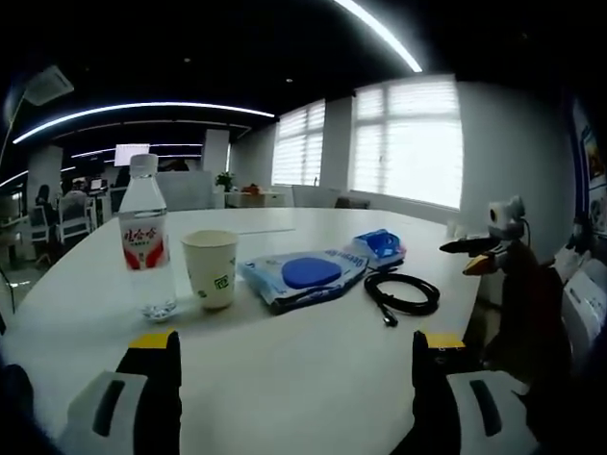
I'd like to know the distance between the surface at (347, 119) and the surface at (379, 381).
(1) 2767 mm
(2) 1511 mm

(1)

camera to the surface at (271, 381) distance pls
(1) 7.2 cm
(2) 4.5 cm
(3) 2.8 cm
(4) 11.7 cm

(4)

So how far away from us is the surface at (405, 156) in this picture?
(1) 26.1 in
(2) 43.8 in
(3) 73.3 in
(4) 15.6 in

(3)

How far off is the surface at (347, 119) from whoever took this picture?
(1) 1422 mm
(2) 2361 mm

(2)

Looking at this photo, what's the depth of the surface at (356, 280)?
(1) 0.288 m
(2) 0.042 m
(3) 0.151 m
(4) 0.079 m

(1)

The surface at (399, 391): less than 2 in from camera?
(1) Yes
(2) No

(2)

